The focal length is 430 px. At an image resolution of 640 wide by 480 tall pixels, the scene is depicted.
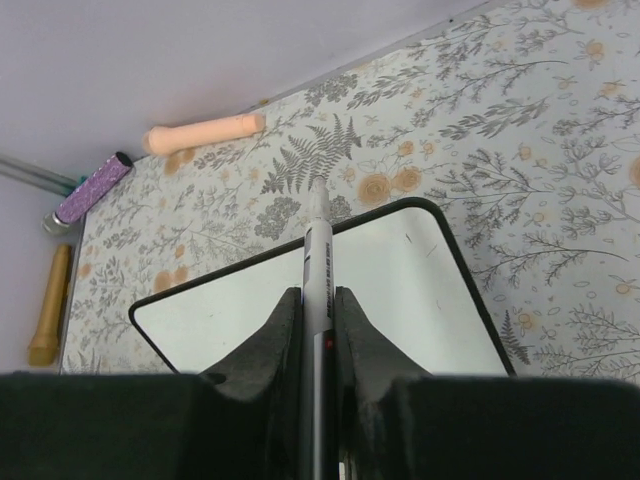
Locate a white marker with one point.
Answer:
(317, 250)

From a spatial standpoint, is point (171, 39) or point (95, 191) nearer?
point (171, 39)

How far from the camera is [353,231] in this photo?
299mm

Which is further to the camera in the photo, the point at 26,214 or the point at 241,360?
the point at 26,214

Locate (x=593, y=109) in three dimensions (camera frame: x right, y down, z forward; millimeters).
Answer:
(251, -120, 394)

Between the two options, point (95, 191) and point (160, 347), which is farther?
point (95, 191)

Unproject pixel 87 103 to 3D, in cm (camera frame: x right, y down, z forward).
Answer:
(-34.9, -20.5, 64.8)

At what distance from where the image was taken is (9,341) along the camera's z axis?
757 millimetres

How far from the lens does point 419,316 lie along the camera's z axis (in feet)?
1.05

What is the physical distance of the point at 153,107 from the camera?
0.66m

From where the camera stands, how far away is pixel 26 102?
25.24 inches

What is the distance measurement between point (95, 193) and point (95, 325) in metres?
0.24

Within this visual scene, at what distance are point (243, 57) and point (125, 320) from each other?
0.43m

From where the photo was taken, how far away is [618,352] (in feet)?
1.10

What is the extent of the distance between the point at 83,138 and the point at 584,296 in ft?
2.51

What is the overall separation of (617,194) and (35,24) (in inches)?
25.29

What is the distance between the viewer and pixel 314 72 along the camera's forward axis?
593 millimetres

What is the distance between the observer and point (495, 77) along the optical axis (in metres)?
0.46
